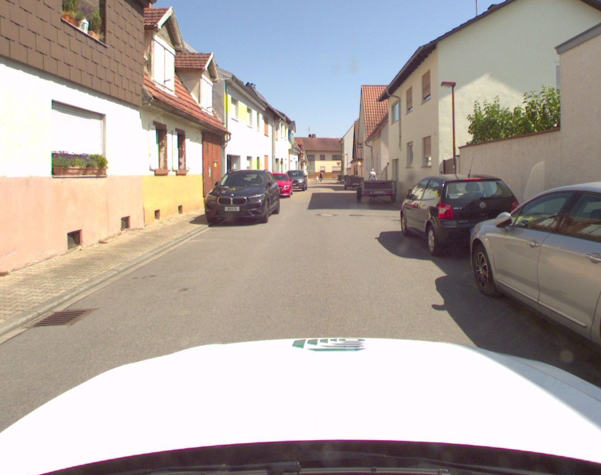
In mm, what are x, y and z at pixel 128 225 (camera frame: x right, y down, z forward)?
(-4167, -337, 11179)

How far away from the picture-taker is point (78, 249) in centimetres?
878

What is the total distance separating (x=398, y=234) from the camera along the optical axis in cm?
1088

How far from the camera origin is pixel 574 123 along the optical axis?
7.91m

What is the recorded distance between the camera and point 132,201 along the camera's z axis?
11.3m

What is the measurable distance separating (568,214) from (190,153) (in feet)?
46.3

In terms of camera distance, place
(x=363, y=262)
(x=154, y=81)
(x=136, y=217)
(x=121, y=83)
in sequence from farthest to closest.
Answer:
(x=154, y=81) → (x=136, y=217) → (x=121, y=83) → (x=363, y=262)

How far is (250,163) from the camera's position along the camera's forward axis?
2761cm

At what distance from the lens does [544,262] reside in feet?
13.0

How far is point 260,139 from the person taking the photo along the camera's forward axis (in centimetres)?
2996

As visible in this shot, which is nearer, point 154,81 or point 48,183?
point 48,183

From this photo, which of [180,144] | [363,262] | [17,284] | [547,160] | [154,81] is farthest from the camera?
[180,144]

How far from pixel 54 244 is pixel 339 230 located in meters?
6.17

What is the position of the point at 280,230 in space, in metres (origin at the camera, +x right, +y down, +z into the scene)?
(-0.47, -0.20, 11.52)

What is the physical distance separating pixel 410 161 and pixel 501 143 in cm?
1199

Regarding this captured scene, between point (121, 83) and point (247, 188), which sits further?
point (247, 188)

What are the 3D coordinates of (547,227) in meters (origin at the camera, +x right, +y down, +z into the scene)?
(2.30, -0.09, 4.05)

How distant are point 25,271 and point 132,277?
1663 mm

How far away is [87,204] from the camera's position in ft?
29.8

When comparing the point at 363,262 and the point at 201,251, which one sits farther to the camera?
the point at 201,251

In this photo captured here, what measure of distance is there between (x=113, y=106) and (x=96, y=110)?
2.93 feet

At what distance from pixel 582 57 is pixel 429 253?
449 centimetres

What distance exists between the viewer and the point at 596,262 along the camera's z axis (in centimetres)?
333
